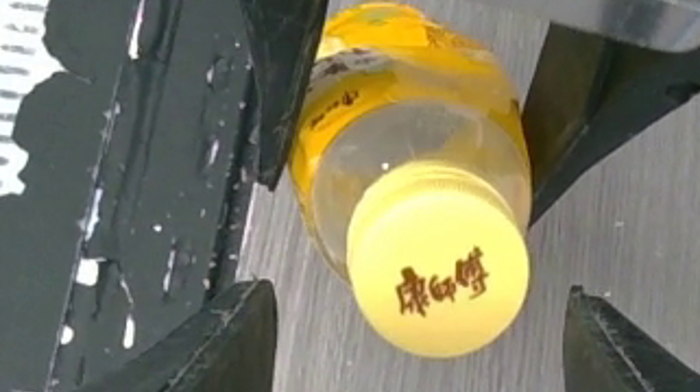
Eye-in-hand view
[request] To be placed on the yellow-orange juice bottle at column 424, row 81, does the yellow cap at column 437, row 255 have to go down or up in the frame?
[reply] up
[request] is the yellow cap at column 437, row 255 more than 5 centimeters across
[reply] no
